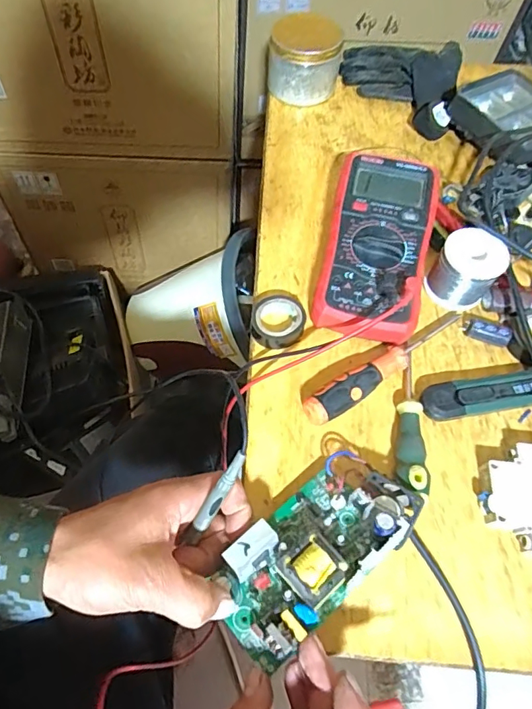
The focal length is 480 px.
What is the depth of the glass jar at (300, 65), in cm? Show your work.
Edge pixels: (305, 12), (305, 107)
Real size across the line of sight ≈ 11.4 cm
Apparent size = 107 − 12 = 95 px
Depth = focal length × real size / apparent size = 480 × 11.4 / 95 = 57.6 cm
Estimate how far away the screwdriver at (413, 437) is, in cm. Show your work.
Edge pixels: (409, 357), (425, 498)
Real size across the line of sight ≈ 11.1 cm
Apparent size = √((425 − 409)² + (498 − 357)²) = 142 px
Depth = focal length × real size / apparent size = 480 × 11.1 / 142 = 37.5 cm
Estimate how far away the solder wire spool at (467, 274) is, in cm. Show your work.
Edge pixels: (487, 231), (445, 310)
Real size across the line of sight ≈ 7.9 cm
Apparent size = √((487 − 445)² + (310 − 231)²) = 89 px
Depth = focal length × real size / apparent size = 480 × 7.9 / 89 = 42.6 cm
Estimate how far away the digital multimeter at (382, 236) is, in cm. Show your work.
Edge pixels: (396, 157), (361, 338)
Real size across the line of sight ≈ 16.8 cm
Apparent size = √((396 − 361)² + (338 − 157)²) = 184 px
Depth = focal length × real size / apparent size = 480 × 16.8 / 184 = 43.8 cm
